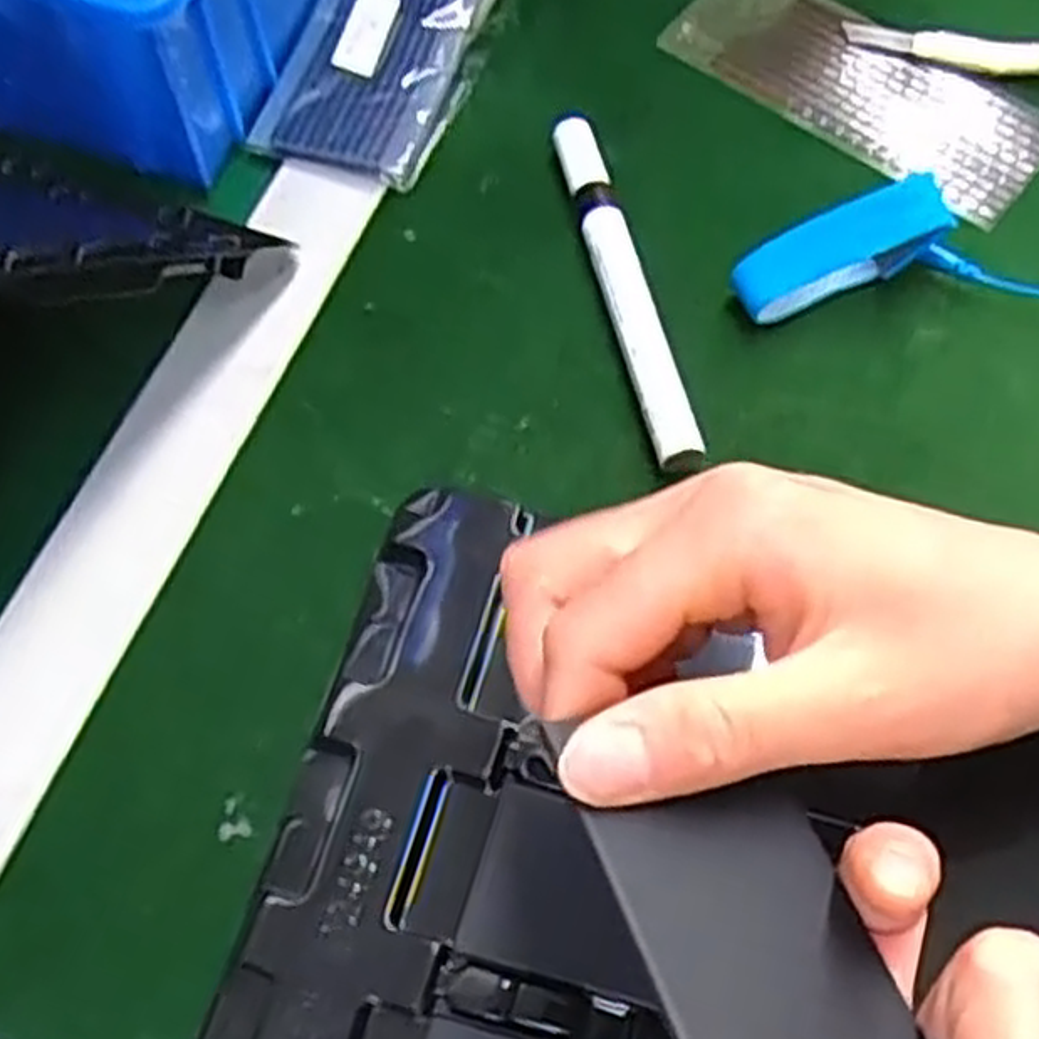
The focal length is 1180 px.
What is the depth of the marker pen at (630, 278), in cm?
40.1
